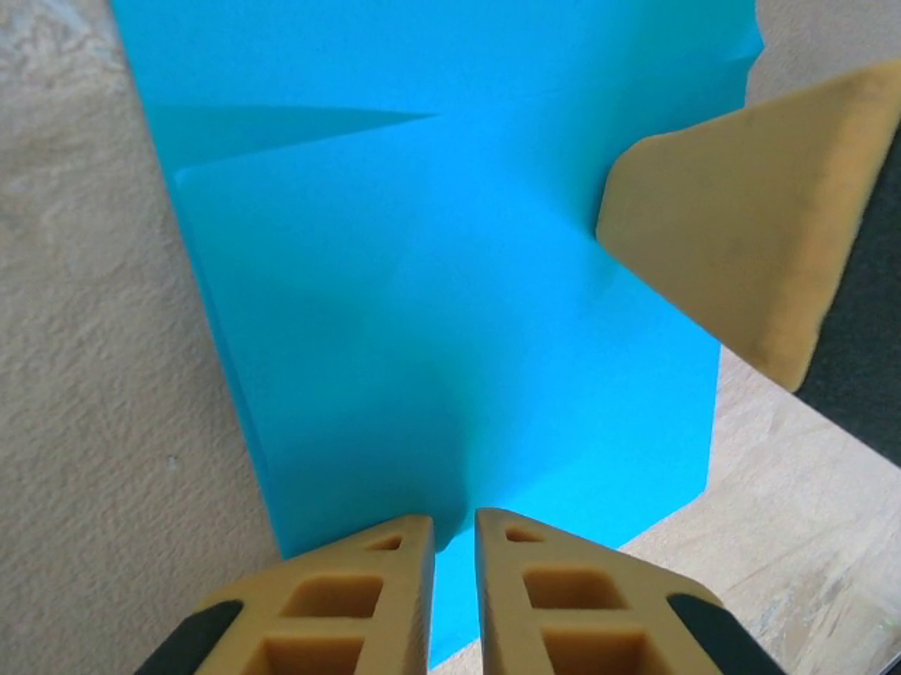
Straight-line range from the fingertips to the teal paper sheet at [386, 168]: 6.1 cm.
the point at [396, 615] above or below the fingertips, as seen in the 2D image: Below.
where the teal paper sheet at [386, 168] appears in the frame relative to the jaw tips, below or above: Above.
